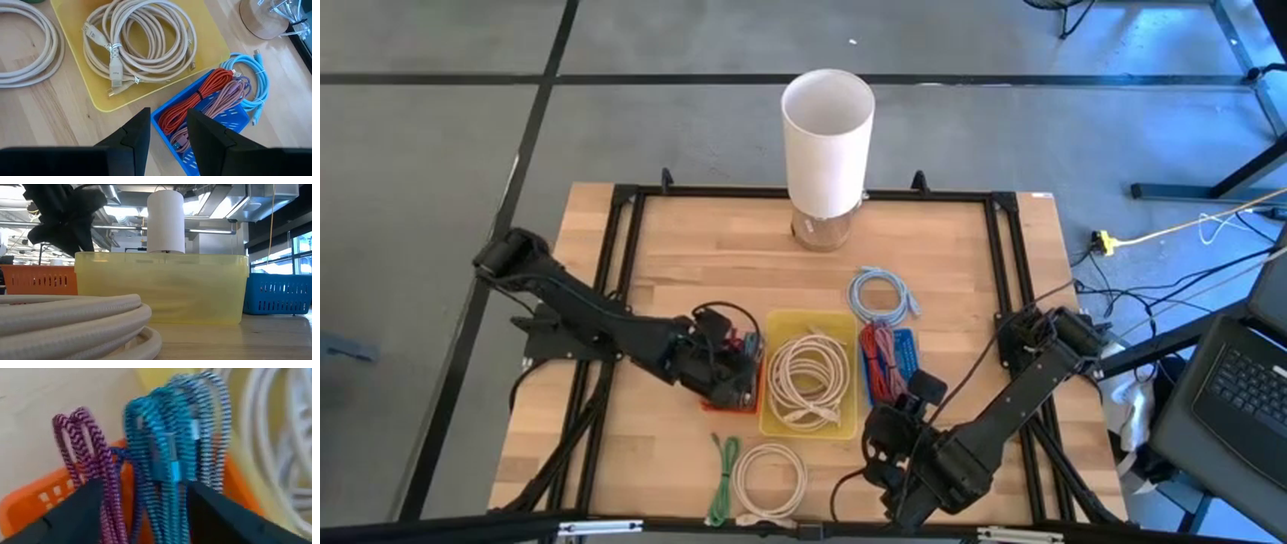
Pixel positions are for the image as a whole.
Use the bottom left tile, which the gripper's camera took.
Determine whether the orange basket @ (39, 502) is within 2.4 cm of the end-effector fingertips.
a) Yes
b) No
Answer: b
